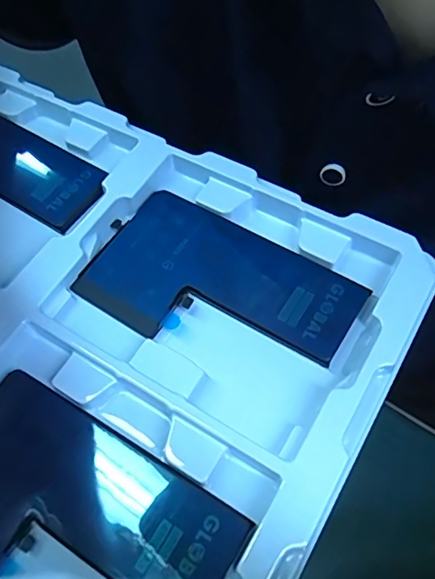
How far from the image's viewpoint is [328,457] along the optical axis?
179mm

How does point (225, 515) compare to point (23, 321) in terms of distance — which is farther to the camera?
point (23, 321)

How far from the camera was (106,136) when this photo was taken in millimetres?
268

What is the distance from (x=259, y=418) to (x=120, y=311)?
7.2 centimetres

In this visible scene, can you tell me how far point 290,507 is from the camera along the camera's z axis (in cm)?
17.2

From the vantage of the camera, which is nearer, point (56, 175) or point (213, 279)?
point (213, 279)

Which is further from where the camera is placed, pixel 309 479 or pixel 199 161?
pixel 199 161

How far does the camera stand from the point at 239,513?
0.588 feet

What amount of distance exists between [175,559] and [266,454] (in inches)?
1.77

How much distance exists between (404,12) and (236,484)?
178 millimetres

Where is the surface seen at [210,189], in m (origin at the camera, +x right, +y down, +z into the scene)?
(-0.003, -0.047, 0.246)

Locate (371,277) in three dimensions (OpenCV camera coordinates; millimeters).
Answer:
(67, -5, 226)

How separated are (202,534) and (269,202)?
143 mm

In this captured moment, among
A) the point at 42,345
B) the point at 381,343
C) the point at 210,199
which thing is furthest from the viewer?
the point at 210,199

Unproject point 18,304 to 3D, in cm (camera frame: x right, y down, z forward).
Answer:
(-8.2, 0.6, 21.5)

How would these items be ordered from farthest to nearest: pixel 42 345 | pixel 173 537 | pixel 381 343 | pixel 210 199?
pixel 210 199 > pixel 42 345 > pixel 381 343 > pixel 173 537

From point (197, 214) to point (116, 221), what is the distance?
3.8 cm

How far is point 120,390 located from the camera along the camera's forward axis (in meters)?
0.205

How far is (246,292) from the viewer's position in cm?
22.0

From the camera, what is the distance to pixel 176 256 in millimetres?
229

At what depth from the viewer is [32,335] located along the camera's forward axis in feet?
0.713

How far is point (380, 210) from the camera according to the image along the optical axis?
0.243m

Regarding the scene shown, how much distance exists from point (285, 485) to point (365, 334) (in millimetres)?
70
